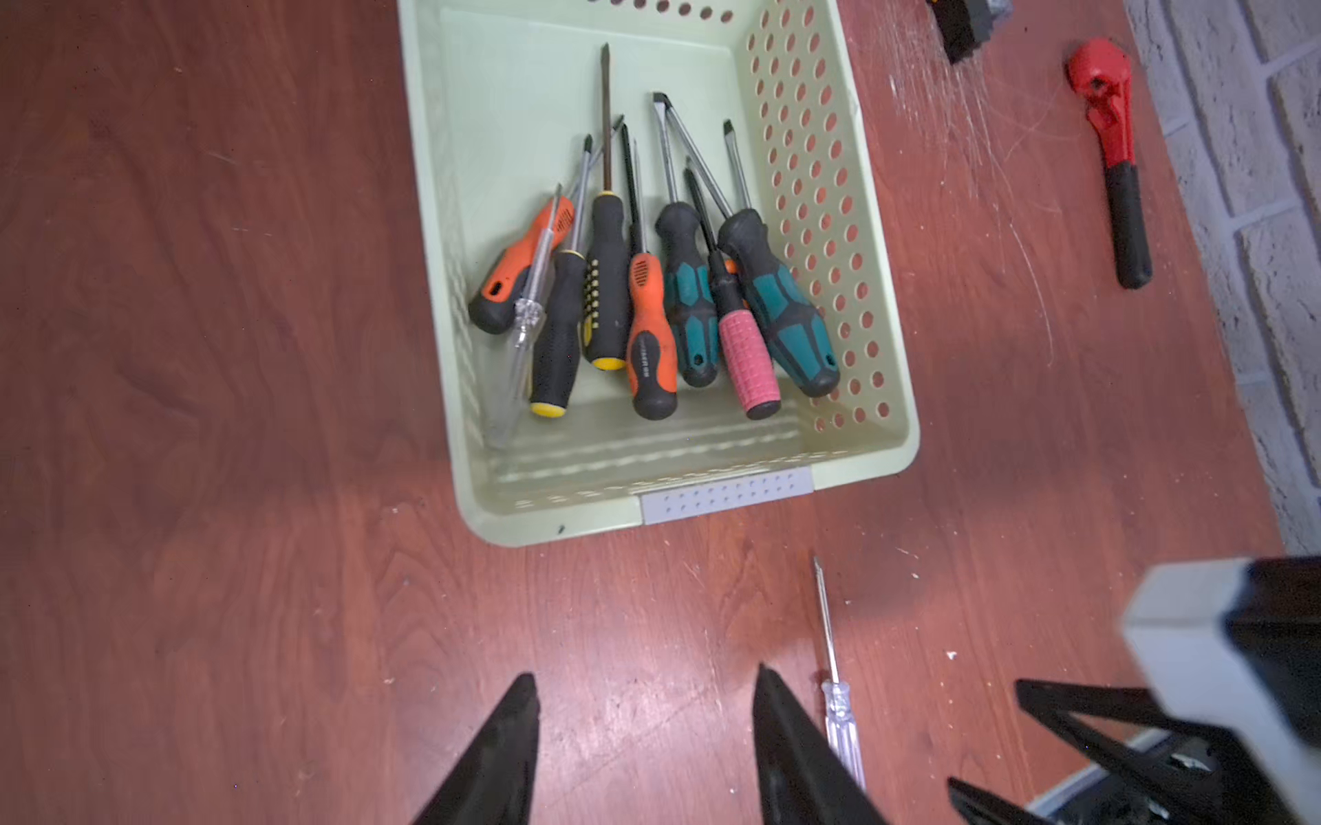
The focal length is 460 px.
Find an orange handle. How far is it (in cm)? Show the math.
Location: (653, 359)
Endpoints: (652, 255), (652, 419)
Size in pixels = 419 - 255 = 164 px
Real size ~ 8.6 cm
Distance = focal length * real size / size in pixels = 460 * 8.6 / 164 = 24.1 cm
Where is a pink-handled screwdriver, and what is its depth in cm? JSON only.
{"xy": [740, 336], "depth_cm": 25.3}
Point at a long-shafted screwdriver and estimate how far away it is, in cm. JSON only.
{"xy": [557, 348], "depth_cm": 24.0}
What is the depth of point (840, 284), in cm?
26.2
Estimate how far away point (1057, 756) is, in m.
0.324
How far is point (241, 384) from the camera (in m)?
0.218
